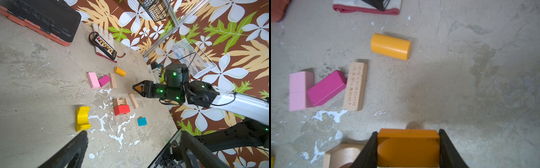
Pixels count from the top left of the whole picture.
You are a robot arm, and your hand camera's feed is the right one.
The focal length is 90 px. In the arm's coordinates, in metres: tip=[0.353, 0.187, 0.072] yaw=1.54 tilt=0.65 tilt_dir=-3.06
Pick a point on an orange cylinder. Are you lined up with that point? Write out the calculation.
Orange cylinder: pixel (391, 46)
Going straight down, the gripper lands at: (404, 137)
Offset right in the picture ≈ -0.022 m
Offset up in the picture ≈ 0.112 m
Picture right, in the arm's axes = (cos(yaw), sin(yaw)) = (cos(1.54), sin(1.54)) = (0.031, 1.000)
Picture up, in the arm's axes = (-sin(yaw), cos(yaw)) = (-1.000, 0.031)
Move = offset right × picture right + offset up × picture up = -0.022 × (0.031, 1.000) + 0.112 × (-1.000, 0.031) = (-0.113, -0.019) m
Goal = tip + move = (0.353, 0.187) + (-0.113, -0.019) = (0.240, 0.168) m
Distance to move = √((-0.113)² + (-0.019)²) = 0.115 m
Lined up (within 0.02 m)? 0.115 ≥ 0.02, so no
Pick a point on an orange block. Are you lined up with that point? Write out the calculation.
Orange block: pixel (408, 146)
Going straight down, the gripper lands at: (404, 137)
Offset right in the picture ≈ 0.004 m
Offset up in the picture ≈ -0.003 m
Picture right, in the arm's axes = (cos(yaw), sin(yaw)) = (cos(1.54), sin(1.54)) = (0.031, 1.000)
Picture up, in the arm's axes = (-sin(yaw), cos(yaw)) = (-1.000, 0.031)
Move = offset right × picture right + offset up × picture up = 0.004 × (0.031, 1.000) + (-0.003) × (-1.000, 0.031) = (0.003, 0.004) m
Goal = tip + move = (0.353, 0.187) + (0.003, 0.004) = (0.356, 0.191) m
Distance to move = √(0.003² + 0.004²) = 0.005 m
Lined up (within 0.02 m)? 0.005 < 0.02, so yes
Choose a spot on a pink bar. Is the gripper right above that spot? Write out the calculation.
Pink bar: pixel (299, 90)
Going straight down, the gripper lands at: (404, 137)
Offset right in the picture ≈ -0.181 m
Offset up in the picture ≈ 0.051 m
Picture right, in the arm's axes = (cos(yaw), sin(yaw)) = (cos(1.54), sin(1.54)) = (0.031, 1.000)
Picture up, in the arm's axes = (-sin(yaw), cos(yaw)) = (-1.000, 0.031)
Move = offset right × picture right + offset up × picture up = -0.181 × (0.031, 1.000) + 0.051 × (-1.000, 0.031) = (-0.057, -0.179) m
Goal = tip + move = (0.353, 0.187) + (-0.057, -0.179) = (0.296, 0.008) m
Distance to move = √((-0.057)² + (-0.179)²) = 0.188 m
Lined up (within 0.02 m)? 0.188 ≥ 0.02, so no
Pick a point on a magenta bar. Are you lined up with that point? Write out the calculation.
Magenta bar: pixel (327, 88)
Going straight down, the gripper lands at: (404, 137)
Offset right in the picture ≈ -0.131 m
Offset up in the picture ≈ 0.055 m
Picture right, in the arm's axes = (cos(yaw), sin(yaw)) = (cos(1.54), sin(1.54)) = (0.031, 1.000)
Picture up, in the arm's axes = (-sin(yaw), cos(yaw)) = (-1.000, 0.031)
Move = offset right × picture right + offset up × picture up = -0.131 × (0.031, 1.000) + 0.055 × (-1.000, 0.031) = (-0.059, -0.129) m
Goal = tip + move = (0.353, 0.187) + (-0.059, -0.129) = (0.294, 0.058) m
Distance to move = √((-0.059)² + (-0.129)²) = 0.142 m
Lined up (within 0.02 m)? 0.142 ≥ 0.02, so no
